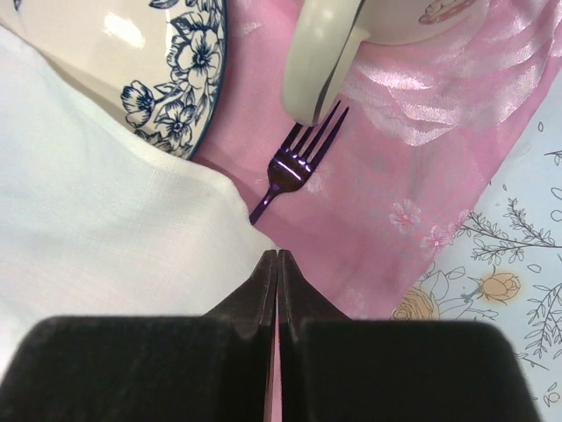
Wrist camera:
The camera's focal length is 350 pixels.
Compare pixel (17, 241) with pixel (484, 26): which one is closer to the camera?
Pixel (484, 26)
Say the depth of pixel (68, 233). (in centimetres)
21.7 cm
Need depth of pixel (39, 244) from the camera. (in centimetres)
22.2 cm
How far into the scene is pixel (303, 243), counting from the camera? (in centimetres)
20.2 cm
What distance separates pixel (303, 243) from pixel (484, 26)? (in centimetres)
14.3 cm
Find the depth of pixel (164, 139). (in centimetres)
19.7 cm
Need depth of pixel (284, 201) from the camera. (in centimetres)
20.0 cm
